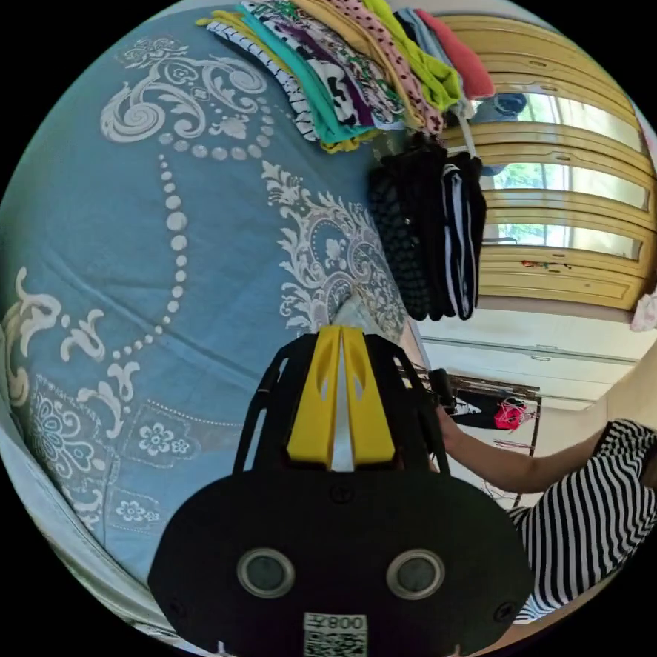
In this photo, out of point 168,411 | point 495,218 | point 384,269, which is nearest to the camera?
point 168,411

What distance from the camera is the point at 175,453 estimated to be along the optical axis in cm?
19.0

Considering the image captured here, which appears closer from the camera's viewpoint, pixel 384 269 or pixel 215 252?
pixel 215 252

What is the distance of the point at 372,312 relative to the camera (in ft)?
1.54

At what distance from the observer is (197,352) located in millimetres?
217

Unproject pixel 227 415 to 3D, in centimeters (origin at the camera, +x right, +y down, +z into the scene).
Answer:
(-13.8, 11.5, 24.6)

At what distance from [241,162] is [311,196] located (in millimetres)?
130

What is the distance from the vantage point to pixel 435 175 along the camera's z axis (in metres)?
0.31

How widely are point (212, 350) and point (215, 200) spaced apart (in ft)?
0.60

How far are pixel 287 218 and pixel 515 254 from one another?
5.703 ft

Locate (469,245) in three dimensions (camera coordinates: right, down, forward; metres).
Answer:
(0.305, -0.186, 0.370)

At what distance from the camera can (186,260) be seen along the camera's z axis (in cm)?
19.7

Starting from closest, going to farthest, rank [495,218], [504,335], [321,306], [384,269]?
1. [321,306]
2. [384,269]
3. [495,218]
4. [504,335]

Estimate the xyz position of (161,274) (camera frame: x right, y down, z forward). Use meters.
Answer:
(-0.180, -0.059, 0.179)

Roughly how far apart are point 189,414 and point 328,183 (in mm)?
427

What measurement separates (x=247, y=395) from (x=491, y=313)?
2251 millimetres

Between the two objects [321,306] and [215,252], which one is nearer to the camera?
[215,252]

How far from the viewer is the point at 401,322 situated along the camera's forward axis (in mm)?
601

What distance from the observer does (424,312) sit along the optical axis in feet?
1.92

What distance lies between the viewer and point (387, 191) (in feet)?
1.25

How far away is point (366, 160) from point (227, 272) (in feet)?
1.44

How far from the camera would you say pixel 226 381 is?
0.805ft

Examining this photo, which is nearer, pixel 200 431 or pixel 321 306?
pixel 200 431
